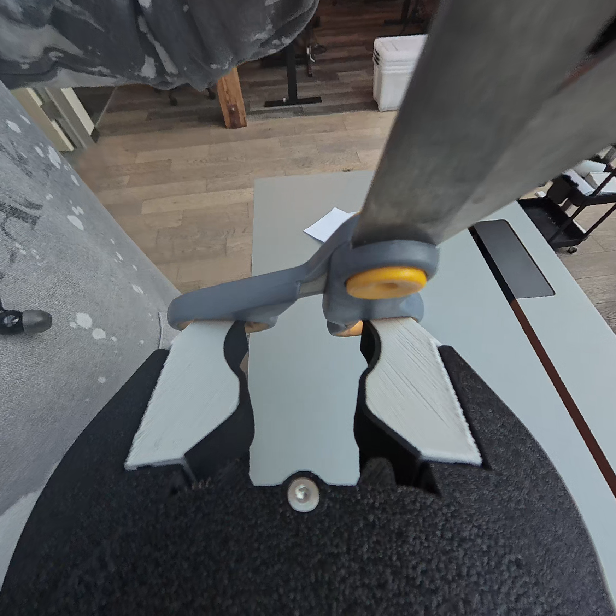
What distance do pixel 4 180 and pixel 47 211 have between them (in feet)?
0.07

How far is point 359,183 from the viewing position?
2.923 feet

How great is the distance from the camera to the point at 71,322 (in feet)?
0.51

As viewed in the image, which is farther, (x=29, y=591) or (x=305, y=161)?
(x=305, y=161)

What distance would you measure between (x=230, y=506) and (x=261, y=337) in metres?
0.56

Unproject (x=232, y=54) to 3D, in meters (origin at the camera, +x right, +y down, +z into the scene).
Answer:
(-0.066, -0.220, 0.251)

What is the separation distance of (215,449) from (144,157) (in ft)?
9.69

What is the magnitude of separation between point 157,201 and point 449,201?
7.886ft

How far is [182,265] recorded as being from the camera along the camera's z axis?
171.9 centimetres

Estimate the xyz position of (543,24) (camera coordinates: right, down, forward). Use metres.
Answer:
(0.030, -0.036, 0.037)

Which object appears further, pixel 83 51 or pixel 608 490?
pixel 608 490

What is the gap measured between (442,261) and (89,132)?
3185 mm

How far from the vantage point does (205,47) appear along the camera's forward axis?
0.800ft

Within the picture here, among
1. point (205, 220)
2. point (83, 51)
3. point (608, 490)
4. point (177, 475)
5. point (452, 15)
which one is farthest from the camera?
point (205, 220)

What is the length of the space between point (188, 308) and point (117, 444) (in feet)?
0.16

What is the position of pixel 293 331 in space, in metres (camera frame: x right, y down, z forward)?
(-0.031, 0.053, 0.613)

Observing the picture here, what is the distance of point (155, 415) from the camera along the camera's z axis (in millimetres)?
69

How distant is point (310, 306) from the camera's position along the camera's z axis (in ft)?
2.12

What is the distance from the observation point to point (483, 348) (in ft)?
1.90

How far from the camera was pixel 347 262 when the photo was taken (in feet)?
0.26

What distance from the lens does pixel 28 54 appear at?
0.20m

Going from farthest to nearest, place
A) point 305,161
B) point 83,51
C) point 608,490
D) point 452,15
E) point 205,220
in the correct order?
point 305,161 > point 205,220 > point 608,490 > point 83,51 > point 452,15
